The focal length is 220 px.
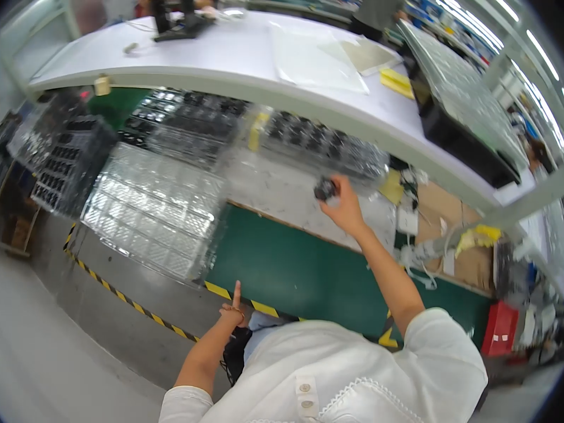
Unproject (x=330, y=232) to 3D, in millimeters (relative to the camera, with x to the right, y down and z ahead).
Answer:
(153, 67, 676)

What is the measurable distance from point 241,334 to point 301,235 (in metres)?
0.36

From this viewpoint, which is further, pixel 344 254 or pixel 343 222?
pixel 344 254

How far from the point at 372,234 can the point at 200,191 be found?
1.483 feet

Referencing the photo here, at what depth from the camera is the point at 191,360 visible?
299 millimetres

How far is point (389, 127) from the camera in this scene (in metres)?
0.31

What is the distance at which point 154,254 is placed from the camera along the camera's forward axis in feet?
1.67

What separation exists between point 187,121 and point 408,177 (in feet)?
3.08

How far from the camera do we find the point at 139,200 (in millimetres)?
547

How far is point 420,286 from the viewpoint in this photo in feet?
2.32

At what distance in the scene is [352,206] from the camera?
0.43 m

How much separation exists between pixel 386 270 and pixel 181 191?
550mm

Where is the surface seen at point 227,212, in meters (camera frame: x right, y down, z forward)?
(-0.173, 0.002, 0.682)

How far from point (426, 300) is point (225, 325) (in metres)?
0.78

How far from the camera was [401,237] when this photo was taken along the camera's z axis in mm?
738

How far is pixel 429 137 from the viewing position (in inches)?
11.82

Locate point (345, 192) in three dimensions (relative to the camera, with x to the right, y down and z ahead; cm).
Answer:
(13.0, -3.8, 43.3)

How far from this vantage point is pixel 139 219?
53.1 centimetres

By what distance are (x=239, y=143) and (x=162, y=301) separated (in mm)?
1223
